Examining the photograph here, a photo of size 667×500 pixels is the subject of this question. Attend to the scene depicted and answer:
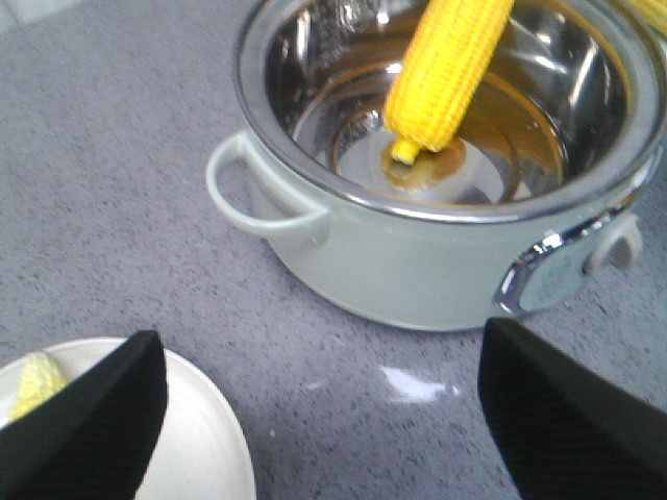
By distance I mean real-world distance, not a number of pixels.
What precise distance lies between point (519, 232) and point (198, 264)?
0.21m

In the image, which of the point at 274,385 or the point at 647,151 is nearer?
the point at 647,151

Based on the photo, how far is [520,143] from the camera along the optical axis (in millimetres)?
365

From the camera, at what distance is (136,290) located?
0.35 meters

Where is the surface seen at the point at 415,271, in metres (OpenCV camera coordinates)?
(0.048, 0.022, 0.262)

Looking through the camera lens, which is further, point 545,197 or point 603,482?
point 545,197

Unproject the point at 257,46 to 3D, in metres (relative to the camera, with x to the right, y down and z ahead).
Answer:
(-0.036, -0.106, 0.297)

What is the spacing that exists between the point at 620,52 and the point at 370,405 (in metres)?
0.24

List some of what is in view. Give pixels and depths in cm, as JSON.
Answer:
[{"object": "silver pot", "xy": [418, 282], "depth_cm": 27.0}]

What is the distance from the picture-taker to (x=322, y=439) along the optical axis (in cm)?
29.2

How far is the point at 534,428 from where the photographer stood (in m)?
0.09

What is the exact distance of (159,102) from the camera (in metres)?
0.46

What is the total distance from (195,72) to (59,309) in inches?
9.74

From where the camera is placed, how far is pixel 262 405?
304 mm

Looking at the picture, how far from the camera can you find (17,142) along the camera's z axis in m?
0.43

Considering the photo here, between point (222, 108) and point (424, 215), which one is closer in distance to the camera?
point (424, 215)

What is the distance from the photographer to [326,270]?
287mm

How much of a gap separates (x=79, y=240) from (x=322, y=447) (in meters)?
0.23
